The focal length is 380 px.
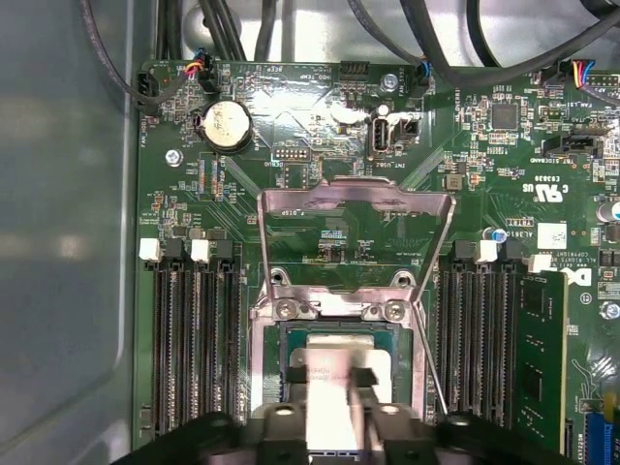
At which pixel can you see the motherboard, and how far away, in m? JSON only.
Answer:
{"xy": [292, 127], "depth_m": 0.171}

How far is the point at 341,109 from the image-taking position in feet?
0.561

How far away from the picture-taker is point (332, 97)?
6.73 inches

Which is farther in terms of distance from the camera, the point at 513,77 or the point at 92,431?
the point at 513,77

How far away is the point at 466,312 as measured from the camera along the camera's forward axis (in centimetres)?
16.8

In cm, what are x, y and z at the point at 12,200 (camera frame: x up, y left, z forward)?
(1.0, 8.0, 10.2)

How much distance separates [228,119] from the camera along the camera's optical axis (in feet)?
0.542

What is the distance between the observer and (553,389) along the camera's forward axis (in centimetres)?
14.1

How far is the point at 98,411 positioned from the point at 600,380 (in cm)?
21.4

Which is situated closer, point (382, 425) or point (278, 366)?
point (382, 425)

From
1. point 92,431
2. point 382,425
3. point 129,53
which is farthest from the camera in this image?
point 129,53

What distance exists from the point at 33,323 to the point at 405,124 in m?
0.151

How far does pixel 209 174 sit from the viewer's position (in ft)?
0.559

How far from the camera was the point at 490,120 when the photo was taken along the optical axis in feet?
0.562

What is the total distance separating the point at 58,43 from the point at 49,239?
0.062 metres

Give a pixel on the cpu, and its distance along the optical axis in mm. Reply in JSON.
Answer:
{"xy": [334, 352], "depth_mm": 157}

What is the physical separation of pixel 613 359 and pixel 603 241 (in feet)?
0.175

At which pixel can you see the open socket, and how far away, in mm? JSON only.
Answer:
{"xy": [269, 334], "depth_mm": 169}

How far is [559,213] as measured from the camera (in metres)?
0.171

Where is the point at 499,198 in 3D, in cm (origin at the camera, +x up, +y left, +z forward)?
(1.8, -8.5, 17.1)
